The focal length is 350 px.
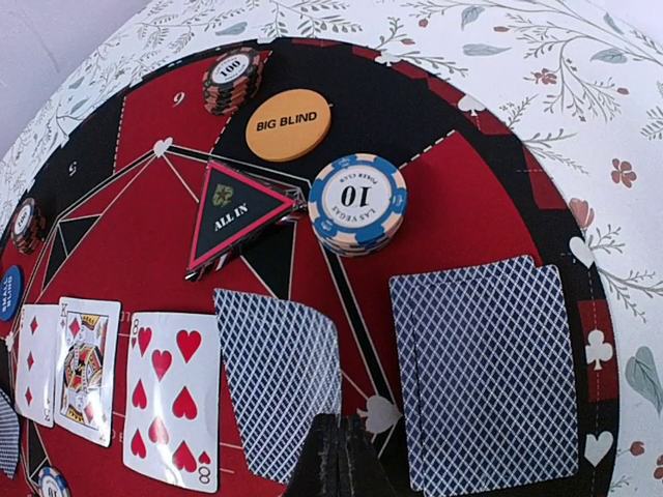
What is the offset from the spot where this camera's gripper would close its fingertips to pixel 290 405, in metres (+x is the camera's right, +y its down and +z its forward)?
(-0.015, -0.003, 0.008)

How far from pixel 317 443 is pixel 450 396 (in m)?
0.065

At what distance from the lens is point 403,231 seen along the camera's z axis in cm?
15.0

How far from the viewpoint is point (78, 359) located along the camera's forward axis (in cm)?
16.9

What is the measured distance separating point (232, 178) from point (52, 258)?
17.1 centimetres

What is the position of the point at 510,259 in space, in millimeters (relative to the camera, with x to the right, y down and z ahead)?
(72, 5, 132)

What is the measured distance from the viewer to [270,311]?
11.3 cm

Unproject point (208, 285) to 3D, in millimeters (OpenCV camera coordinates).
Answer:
(-60, 19, 164)

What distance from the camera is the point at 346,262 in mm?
151

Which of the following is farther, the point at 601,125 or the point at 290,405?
the point at 601,125

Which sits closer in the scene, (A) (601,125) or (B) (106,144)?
(A) (601,125)

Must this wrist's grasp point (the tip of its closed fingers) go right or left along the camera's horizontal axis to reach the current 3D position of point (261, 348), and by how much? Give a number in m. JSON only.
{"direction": "left", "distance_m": 0.024}

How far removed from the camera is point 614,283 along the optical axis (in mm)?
120

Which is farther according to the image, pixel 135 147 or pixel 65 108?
pixel 65 108

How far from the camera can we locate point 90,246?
19.8 cm

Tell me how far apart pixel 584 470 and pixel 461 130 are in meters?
0.163

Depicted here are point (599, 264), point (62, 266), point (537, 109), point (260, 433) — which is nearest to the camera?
point (260, 433)

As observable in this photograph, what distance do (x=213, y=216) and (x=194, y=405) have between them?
0.295 feet

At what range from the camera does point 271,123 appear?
18.4 centimetres

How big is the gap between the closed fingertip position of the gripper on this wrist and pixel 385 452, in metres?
0.043

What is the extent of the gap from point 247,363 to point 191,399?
0.062 metres

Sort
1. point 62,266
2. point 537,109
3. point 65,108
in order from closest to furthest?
1. point 537,109
2. point 62,266
3. point 65,108

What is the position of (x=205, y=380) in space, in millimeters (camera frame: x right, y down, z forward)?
(-58, 61, 146)

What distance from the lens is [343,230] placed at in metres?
0.134

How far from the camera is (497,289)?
129 millimetres

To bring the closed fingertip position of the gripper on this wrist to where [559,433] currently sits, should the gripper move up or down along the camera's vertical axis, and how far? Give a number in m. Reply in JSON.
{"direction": "down", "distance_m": 0.018}
